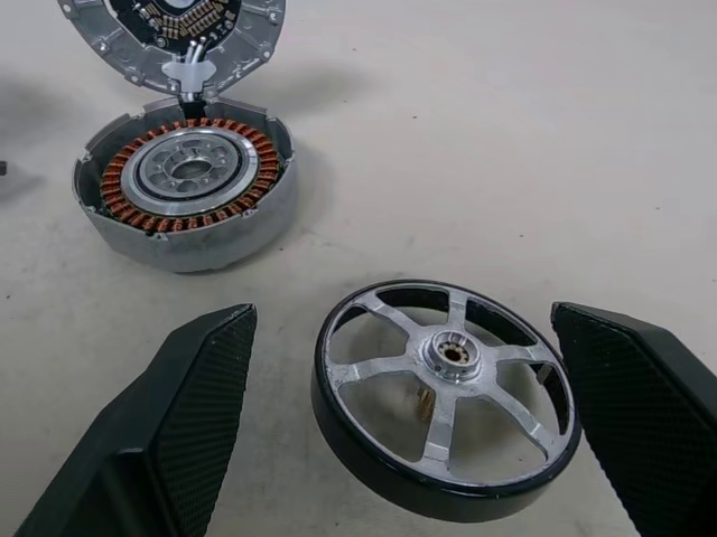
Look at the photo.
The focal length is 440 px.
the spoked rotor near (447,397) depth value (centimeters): 12.4
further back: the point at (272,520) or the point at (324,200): point at (324,200)
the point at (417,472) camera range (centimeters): 10.7
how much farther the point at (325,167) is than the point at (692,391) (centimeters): 15.9
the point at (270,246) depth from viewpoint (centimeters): 19.1
